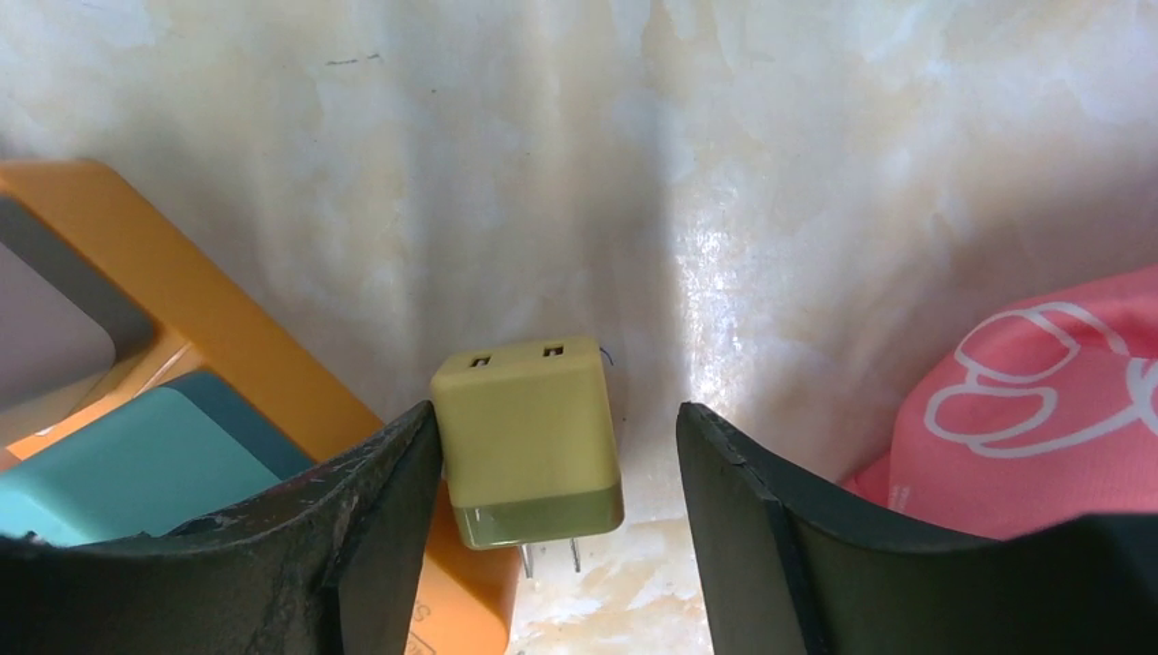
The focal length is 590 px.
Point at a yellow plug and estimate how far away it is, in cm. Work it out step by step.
Pixel: (520, 395)
Endpoints: (444, 456), (612, 430)
Apparent size = √((612 - 444)² + (456 - 430)²) = 170 px
Real size ≈ 4.0 cm
Depth = focal length · real size / apparent size = 590 · 4.0 / 170 = 13.9 cm
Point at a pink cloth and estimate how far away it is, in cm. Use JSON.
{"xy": [1023, 450], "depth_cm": 10.9}
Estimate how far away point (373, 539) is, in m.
0.095
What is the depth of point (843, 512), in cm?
7.9
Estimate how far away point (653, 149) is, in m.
0.145
